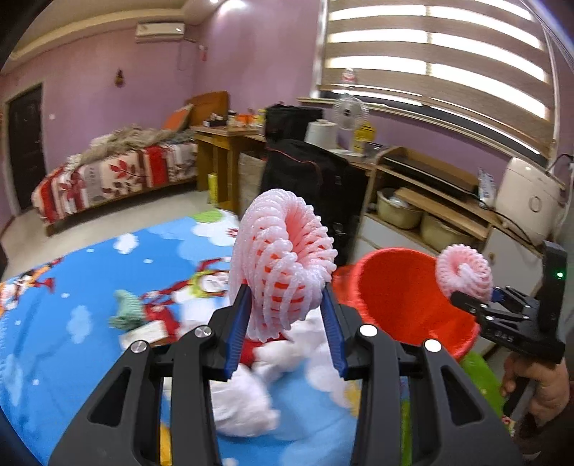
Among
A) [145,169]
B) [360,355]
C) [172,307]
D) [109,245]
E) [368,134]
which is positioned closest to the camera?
[360,355]

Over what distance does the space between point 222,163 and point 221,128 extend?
0.985ft

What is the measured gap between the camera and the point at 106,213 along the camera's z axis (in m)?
1.713

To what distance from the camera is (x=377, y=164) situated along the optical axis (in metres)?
0.765

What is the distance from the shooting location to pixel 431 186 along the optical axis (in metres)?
0.632

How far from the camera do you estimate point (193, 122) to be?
8.316 feet

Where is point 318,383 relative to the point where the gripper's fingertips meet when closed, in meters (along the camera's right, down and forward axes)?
(0.040, 0.143, 0.092)

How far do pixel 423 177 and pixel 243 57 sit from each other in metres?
2.037

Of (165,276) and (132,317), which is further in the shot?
(165,276)

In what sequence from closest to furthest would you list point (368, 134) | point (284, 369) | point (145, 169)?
point (284, 369)
point (368, 134)
point (145, 169)

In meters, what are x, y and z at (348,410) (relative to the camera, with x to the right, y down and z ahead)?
(0.073, 0.202, 0.188)

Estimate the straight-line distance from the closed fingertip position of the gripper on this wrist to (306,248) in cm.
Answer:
3.1

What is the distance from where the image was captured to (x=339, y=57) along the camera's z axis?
1.019m

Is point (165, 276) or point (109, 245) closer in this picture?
point (165, 276)

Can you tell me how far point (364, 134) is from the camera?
3.429ft

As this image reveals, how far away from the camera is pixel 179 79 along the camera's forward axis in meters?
2.540

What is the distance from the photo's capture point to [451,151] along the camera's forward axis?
0.728 meters

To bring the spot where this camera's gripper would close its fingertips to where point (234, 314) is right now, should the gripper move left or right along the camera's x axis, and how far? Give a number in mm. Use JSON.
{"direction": "left", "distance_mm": 22}

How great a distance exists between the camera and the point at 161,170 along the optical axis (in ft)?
6.129

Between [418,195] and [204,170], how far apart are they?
199.8 cm

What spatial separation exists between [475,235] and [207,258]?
74.3cm

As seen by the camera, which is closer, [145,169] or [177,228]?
[177,228]

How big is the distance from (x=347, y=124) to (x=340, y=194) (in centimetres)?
33.0

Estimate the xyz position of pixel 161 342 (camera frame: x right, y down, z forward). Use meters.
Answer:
(-0.165, 0.143, 0.236)

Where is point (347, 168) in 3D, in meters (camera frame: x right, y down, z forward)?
(0.243, -0.265, 0.823)

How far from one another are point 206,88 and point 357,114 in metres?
2.567

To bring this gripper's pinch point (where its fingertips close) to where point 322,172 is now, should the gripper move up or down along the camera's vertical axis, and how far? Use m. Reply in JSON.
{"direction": "up", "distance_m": 0.269}
